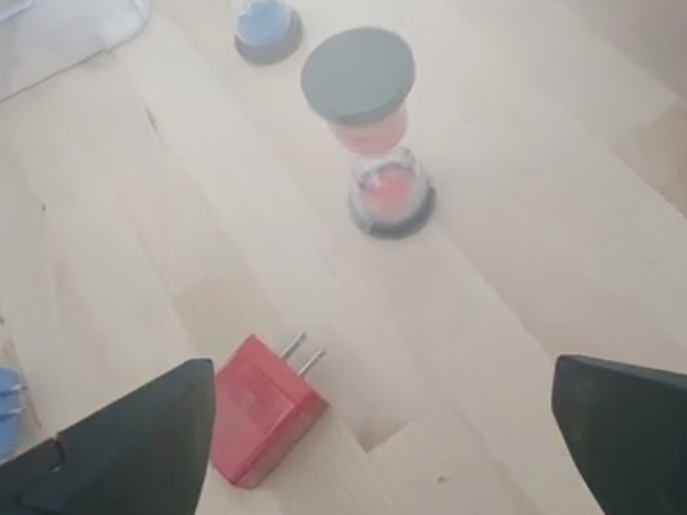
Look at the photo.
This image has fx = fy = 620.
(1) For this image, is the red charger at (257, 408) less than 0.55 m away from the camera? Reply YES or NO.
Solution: YES
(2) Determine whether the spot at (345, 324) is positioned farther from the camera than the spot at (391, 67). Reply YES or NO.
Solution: YES
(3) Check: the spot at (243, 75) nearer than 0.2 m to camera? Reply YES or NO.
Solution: NO
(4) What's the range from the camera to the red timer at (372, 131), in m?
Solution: 0.255 m
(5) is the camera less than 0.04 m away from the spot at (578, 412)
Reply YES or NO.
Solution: NO
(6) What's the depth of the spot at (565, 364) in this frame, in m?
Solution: 0.106 m
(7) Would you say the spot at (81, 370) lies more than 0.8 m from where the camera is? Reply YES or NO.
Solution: NO
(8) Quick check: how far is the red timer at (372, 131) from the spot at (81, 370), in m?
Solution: 0.210 m
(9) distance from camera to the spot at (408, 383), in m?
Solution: 0.294 m
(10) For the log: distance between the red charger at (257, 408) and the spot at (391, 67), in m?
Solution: 0.156 m
